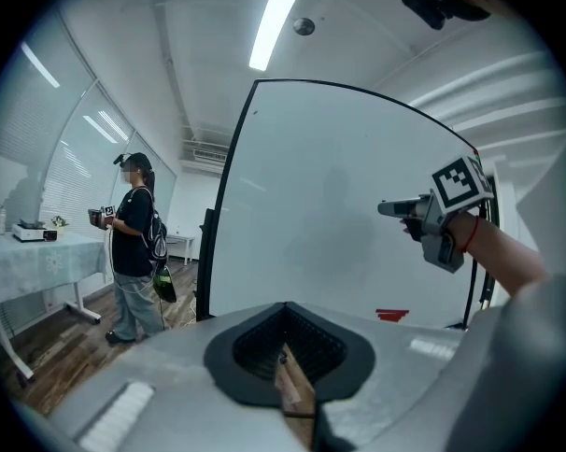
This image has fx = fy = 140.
(1) Roughly how far is the whiteboard near <324, 204> from the point at <375, 220> in the actual scene?
Solution: 151 millimeters
(2) How far is the point at <247, 166> to the point at <180, 198>?
Solution: 4523 millimeters
(3) Range to the whiteboard near <324, 204>?
Solution: 358 millimeters
(4) Give the 3D distance separating the point at <202, 184> and the point at <211, 303>.
Solution: 4450 millimeters
(5) Depth estimate for the point at <202, 184>, please.
Solution: 3869 millimeters
(6) What's the range from the camera to the point at <392, 127>?
Solution: 369 millimeters
